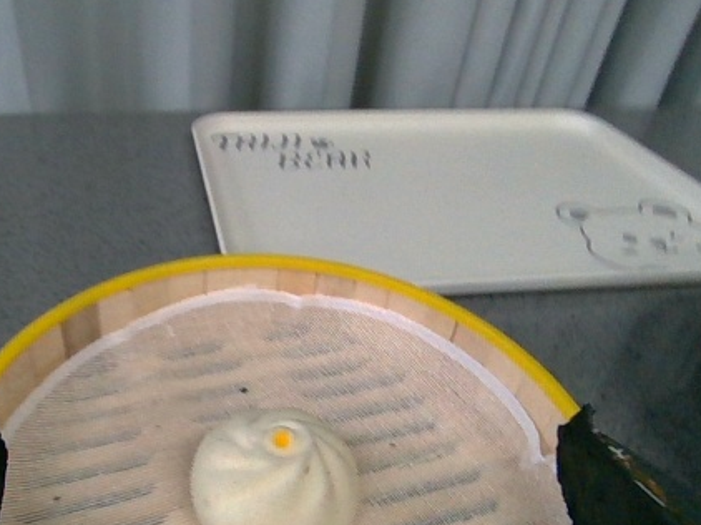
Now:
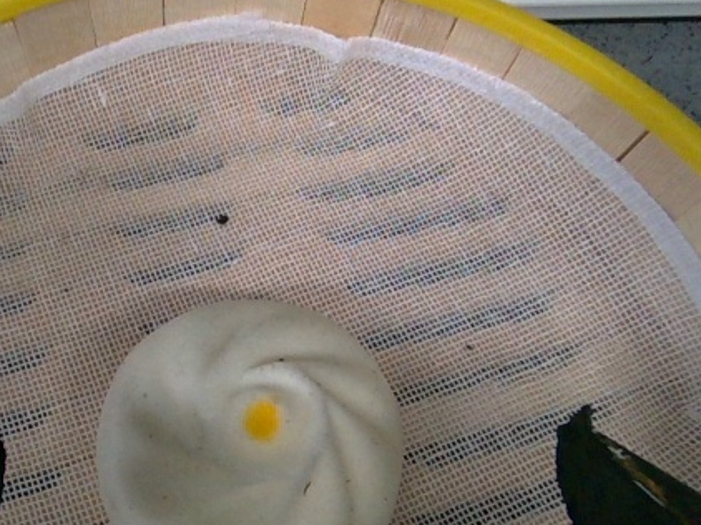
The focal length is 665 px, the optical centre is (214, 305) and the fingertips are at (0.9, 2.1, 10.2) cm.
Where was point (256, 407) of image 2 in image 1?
[278, 434]
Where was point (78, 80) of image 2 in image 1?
[159, 322]
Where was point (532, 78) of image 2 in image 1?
[399, 306]
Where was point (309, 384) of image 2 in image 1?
[303, 426]
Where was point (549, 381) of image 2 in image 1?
[442, 460]
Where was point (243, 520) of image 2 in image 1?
[277, 487]
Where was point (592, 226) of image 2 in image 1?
[449, 379]
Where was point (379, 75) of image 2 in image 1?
[322, 314]
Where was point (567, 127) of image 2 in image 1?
[422, 328]
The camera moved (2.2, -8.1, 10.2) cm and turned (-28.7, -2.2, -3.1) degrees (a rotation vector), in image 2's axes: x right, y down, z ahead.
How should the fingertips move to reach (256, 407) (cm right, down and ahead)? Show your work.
Match in image 1: (278, 434)
Lens distortion: small
With the camera's turn undone = (278, 434) rotated by (28.7, 2.2, 3.1) degrees = (309, 97)
Parallax in y = 97 - 407 = -310 px
Pixels from centre = 97 - 305 = -208 px
Depth = (focal length * move down - pixels from centre * move ahead) / parallax = (665 * (-8.1) - (-208) * 10.2) / (-310) = (-5386.5 - (-2121.6)) / (-310) = -3264.9 / (-310) = 10.5 cm
Right of the camera = (x - centre x) * depth / focal length = (256 - 214) * 10.5 / 665 = 0.7 cm
Down from the camera = (y - centre y) * depth / focal length = (407 - 305) * 10.5 / 665 = 1.6 cm
From the fingertips = (right, down, depth) - fingertips = (0.7, 1.6, 10.5) - (0.9, 2.1, 10.2) = (-0.2, -0.5, 0.3) cm
If I closed now, would that point be between the fingertips? maybe
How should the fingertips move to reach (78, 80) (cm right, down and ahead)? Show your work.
Match in image 1: (159, 322)
Lens distortion: small
With the camera's turn undone = (159, 322) rotated by (28.7, 2.2, 3.1) degrees = (189, -40)
Parallax in y = -40 - 80 = -120 px
Pixels from centre = -40 - 305 = -345 px
Depth = (focal length * move down - pixels from centre * move ahead) / parallax = (665 * (-8.1) - (-345) * 10.2) / (-120) = (-5386.5 - (-3519)) / (-120) = -1867.5 / (-120) = 15.6 cm
Right of the camera = (x - centre x) * depth / focal length = (78 - 214) * 15.6 / 665 = -3.2 cm
Down from the camera = (y - centre y) * depth / focal length = (80 - 305) * 15.6 / 665 = -5.3 cm
From the fingertips = (right, down, depth) - fingertips = (-3.2, -5.3, 15.6) - (0.9, 2.1, 10.2) = (-4.1, -7.4, 5.4) cm
If I closed now, would that point be between the fingertips? no
